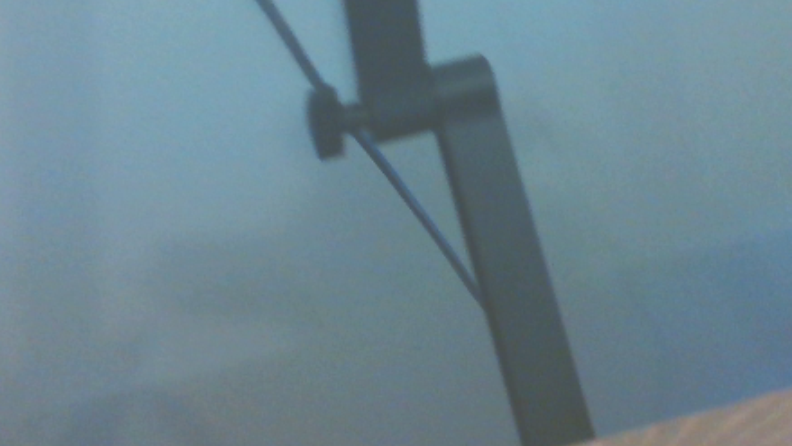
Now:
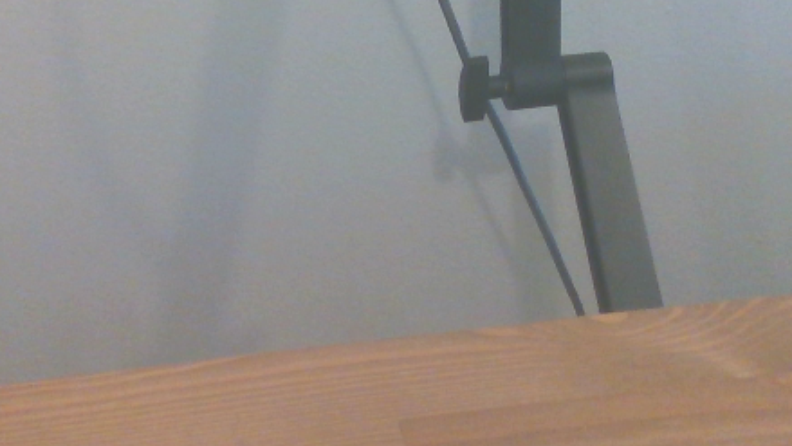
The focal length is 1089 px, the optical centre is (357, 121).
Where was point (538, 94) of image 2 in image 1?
[406, 122]
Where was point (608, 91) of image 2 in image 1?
[491, 112]
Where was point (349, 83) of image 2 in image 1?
[194, 70]
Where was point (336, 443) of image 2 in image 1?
out of view
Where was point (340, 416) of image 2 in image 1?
out of view
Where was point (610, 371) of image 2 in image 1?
out of view
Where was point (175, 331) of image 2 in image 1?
[37, 349]
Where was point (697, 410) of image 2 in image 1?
out of view
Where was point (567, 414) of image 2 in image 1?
out of view
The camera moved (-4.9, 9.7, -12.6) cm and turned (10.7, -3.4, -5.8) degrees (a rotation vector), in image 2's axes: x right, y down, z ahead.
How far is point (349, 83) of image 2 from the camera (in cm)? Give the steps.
In image 1: (194, 70)
Lens distortion: small
Corrected for the turn = (194, 70) rotated by (-10.7, 3.4, 5.8) degrees = (254, 261)
Parallax in y = 261 - 83 = 178 px
Pixels from centre = 261 - 121 = 140 px
Depth = (focal length * move down - pixels from centre * move ahead) / parallax = (1089 * 9.7 - 140 * (-12.6)) / 178 = (10563.3 - (-1764)) / 178 = 12327.3 / 178 = 69.3 cm
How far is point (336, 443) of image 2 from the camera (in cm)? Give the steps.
In image 1: out of view, so can't triangulate
Depth ≈ 38.2 cm
